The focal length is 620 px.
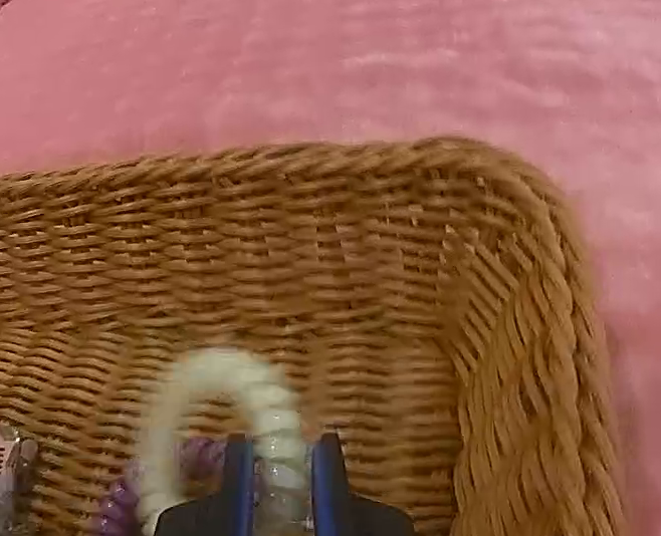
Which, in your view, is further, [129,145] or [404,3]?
[404,3]

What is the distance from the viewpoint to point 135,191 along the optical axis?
0.656 ft

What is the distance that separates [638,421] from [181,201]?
0.164 meters

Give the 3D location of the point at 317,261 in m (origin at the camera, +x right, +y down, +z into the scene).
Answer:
(-0.004, -0.002, 0.199)

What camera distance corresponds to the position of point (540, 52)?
33.5cm

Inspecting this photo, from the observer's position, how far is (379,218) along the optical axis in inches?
7.47

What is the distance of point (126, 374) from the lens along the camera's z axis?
0.206m

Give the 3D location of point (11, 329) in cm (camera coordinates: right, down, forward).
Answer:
(-13.1, 2.4, 23.0)

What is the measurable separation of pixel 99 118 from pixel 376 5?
20.3cm

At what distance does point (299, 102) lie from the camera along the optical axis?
1.055ft

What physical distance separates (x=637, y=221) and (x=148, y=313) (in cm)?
19.7

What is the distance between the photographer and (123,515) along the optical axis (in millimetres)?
152

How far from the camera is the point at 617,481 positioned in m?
0.105

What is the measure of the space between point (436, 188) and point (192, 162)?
0.079m

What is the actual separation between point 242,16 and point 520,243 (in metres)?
0.338

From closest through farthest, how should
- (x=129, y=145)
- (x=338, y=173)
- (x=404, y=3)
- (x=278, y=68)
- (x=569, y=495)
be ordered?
(x=569, y=495) → (x=338, y=173) → (x=129, y=145) → (x=278, y=68) → (x=404, y=3)

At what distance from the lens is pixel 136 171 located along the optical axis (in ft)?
0.648

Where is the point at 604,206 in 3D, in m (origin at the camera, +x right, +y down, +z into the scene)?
(0.115, -0.027, 0.242)

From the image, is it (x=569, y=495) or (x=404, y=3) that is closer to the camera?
(x=569, y=495)

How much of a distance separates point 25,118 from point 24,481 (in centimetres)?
28.4

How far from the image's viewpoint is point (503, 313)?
0.165 metres

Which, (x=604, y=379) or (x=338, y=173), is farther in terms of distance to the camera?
(x=338, y=173)

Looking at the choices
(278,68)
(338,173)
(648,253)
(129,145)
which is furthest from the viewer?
(278,68)
